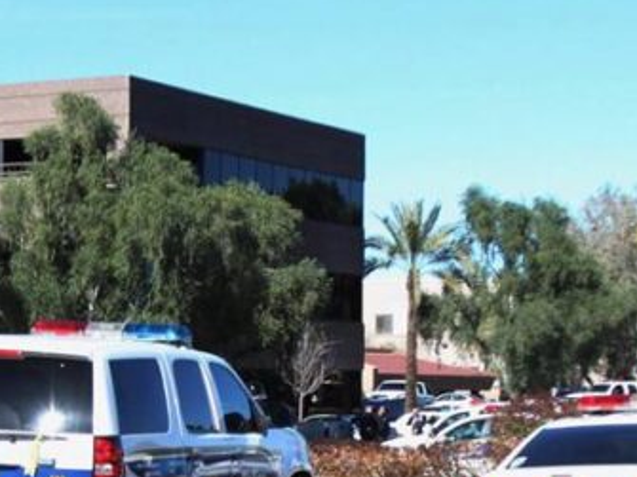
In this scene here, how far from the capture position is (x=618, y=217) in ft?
239

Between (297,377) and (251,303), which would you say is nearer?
(251,303)

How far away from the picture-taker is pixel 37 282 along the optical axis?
41078mm

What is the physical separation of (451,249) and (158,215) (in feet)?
79.9

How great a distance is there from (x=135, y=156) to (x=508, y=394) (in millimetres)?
23665

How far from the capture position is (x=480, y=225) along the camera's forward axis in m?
63.0

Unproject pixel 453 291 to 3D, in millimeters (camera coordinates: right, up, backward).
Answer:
(5341, -2107, -64523)

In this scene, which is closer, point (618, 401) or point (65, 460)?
point (65, 460)

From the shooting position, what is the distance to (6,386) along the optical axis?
36.6ft

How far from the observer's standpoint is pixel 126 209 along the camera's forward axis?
40.5m

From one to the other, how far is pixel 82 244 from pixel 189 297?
9.80 feet

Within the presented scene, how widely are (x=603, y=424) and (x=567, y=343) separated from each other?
4956 centimetres

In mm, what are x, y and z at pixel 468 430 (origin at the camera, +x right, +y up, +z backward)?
(2786, -3562, -30209)

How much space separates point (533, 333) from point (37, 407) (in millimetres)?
50906

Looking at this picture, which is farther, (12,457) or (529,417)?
(529,417)

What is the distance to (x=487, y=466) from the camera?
20321mm

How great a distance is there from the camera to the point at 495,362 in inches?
2565

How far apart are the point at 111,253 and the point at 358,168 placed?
958 inches

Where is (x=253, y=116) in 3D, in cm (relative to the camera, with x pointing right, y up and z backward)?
(-227, 428, -5761)

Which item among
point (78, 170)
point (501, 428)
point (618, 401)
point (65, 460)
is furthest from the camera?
point (78, 170)

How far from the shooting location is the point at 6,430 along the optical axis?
431 inches

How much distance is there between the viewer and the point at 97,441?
1076 cm

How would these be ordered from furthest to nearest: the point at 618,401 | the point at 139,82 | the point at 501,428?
the point at 139,82 → the point at 501,428 → the point at 618,401
